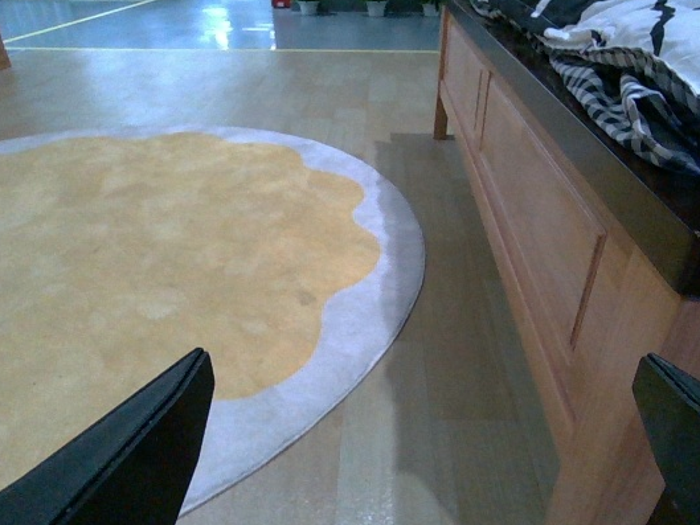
Question: Who's closer to the camera, the spot at (277, 475) or the spot at (151, 165)?
Answer: The nearer one is the spot at (277, 475).

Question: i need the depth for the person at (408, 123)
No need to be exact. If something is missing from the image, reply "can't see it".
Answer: can't see it

Question: Estimate the distance that separates the spot at (668, 69) and the spot at (287, 159). No need to be exact.
Answer: I get 129 centimeters.

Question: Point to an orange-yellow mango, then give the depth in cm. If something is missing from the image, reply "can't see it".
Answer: can't see it

